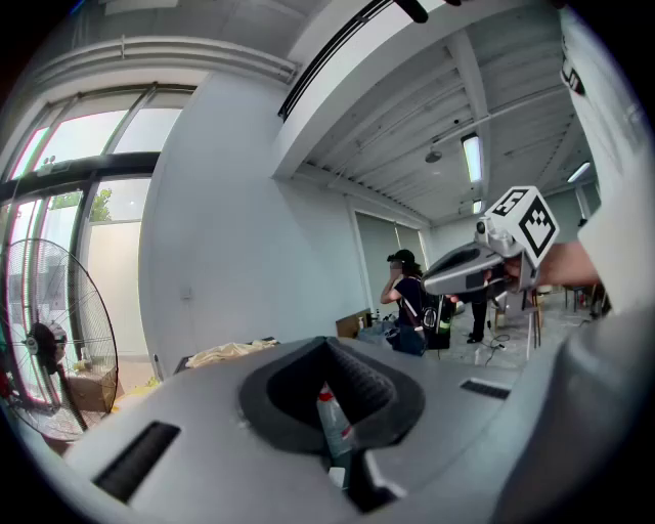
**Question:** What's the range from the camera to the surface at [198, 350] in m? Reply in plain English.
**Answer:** Seen from the camera, the surface at [198, 350] lies at a depth of 0.84 m.

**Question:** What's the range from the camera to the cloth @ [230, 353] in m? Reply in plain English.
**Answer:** Seen from the camera, the cloth @ [230, 353] lies at a depth of 0.63 m.

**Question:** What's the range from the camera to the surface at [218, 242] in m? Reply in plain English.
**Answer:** Seen from the camera, the surface at [218, 242] lies at a depth of 1.10 m.

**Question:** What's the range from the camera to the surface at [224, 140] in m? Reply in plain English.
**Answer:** Seen from the camera, the surface at [224, 140] lies at a depth of 1.22 m.

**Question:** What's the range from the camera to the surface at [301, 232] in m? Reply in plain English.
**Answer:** Seen from the camera, the surface at [301, 232] lies at a depth of 1.64 m.

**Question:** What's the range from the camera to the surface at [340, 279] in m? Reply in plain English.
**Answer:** Seen from the camera, the surface at [340, 279] lies at a depth of 1.85 m.

